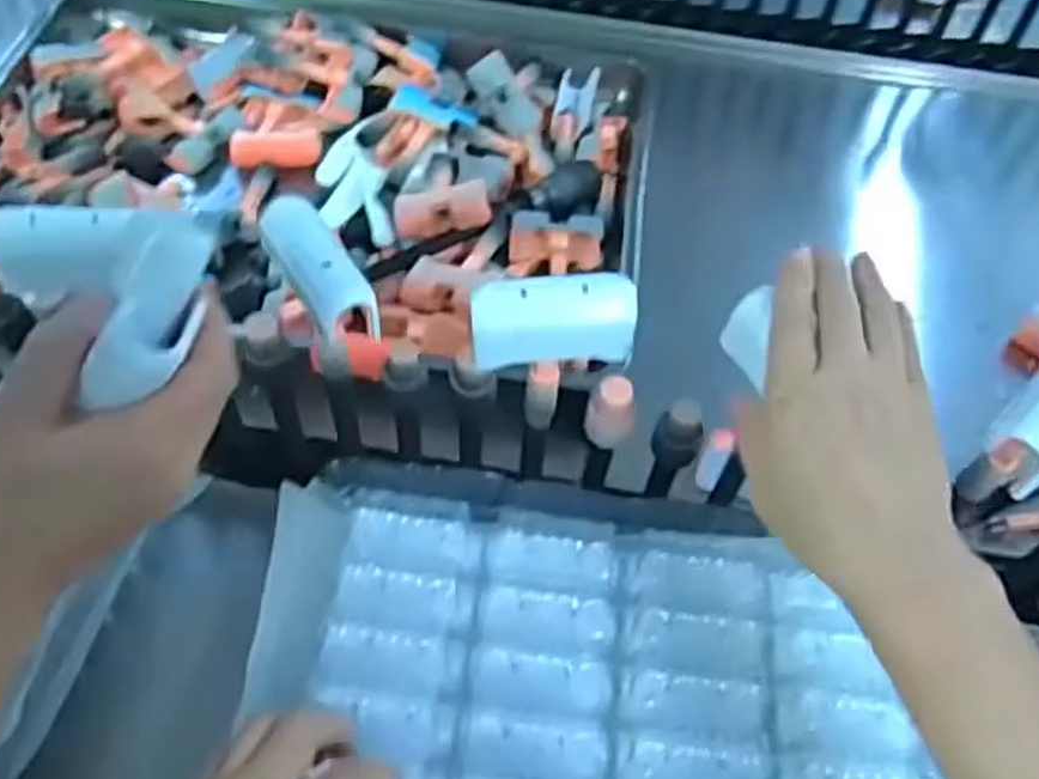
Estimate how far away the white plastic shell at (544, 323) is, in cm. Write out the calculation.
Endpoints: (469, 327), (638, 316)
True size ≈ 7.9 cm
Apparent size = √((638 - 469)² + (327 - 316)²) = 169 px
Focal length ≈ 920 px
Distance = focal length · true size / apparent size = 920 · 7.9 / 169 = 43.0 cm
